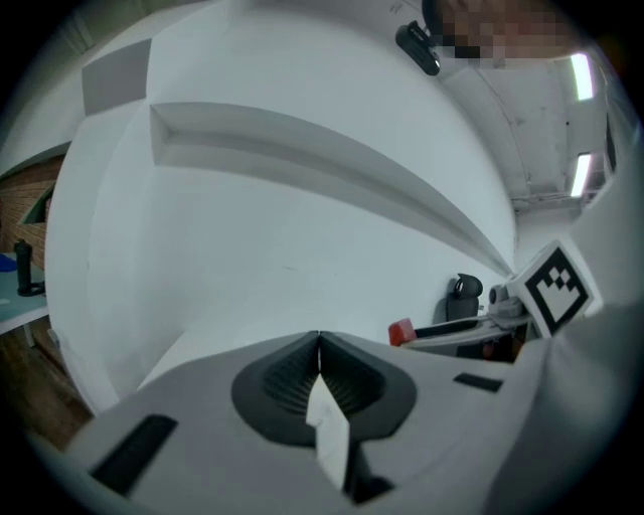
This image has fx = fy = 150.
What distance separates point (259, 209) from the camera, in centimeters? About 47.1cm.
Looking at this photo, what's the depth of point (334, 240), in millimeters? About 566mm.
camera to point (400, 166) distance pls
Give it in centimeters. About 48.1cm.
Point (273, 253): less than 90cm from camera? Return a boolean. True
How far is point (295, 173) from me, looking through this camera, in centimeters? About 50.6cm.
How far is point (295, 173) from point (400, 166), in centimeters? About 39.5cm.
